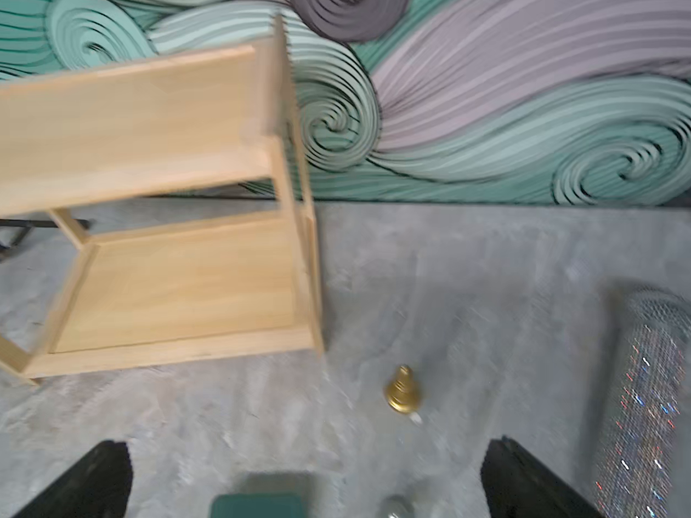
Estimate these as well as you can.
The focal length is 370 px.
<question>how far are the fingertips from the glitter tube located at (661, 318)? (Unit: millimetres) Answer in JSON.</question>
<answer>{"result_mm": 385}</answer>
